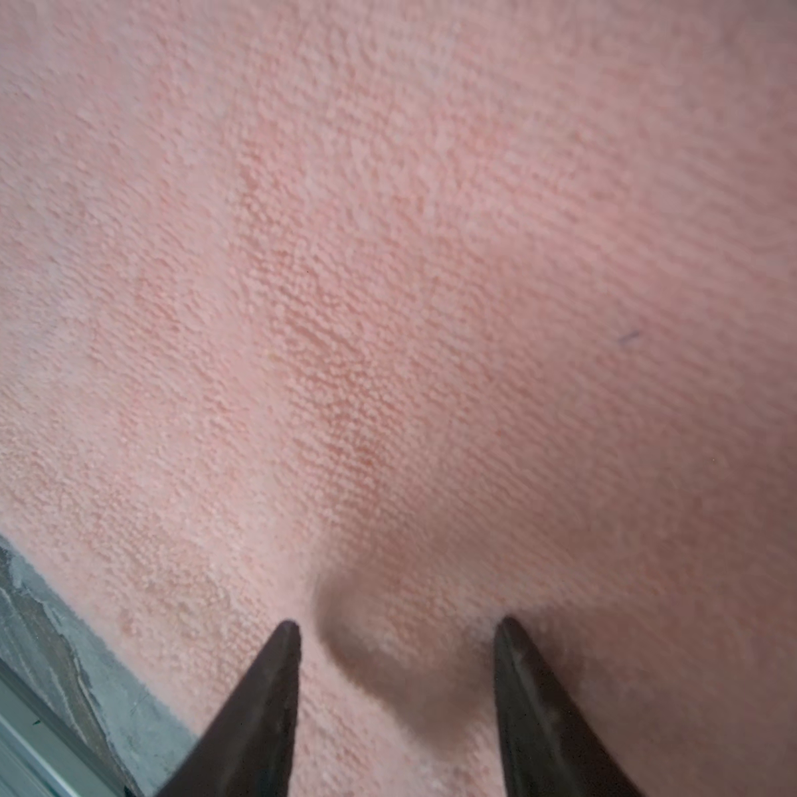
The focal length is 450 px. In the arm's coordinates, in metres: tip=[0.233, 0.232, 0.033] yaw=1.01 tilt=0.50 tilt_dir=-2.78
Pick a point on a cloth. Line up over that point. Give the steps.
Cloth: pixel (384, 322)
Where the gripper would land: (411, 612)
Gap right in the image ≈ -0.004 m
Gap up in the image ≈ 0.063 m
Image right, in the arm's axes = (cos(yaw), sin(yaw)) = (cos(1.01), sin(1.01)) = (0.532, 0.847)
Image up, in the arm's axes = (-sin(yaw), cos(yaw)) = (-0.847, 0.532)
Move = gap right × image right + gap up × image up = -0.004 × (0.532, 0.847) + 0.063 × (-0.847, 0.532) = (-0.055, 0.030) m
New position = tip + move = (0.233, 0.232) + (-0.055, 0.030) = (0.178, 0.262) m
Length of the move = √((-0.055)² + 0.030²) = 0.063 m
Lined up before moving (within 0.02 m)? 0.063 ≥ 0.02, so no
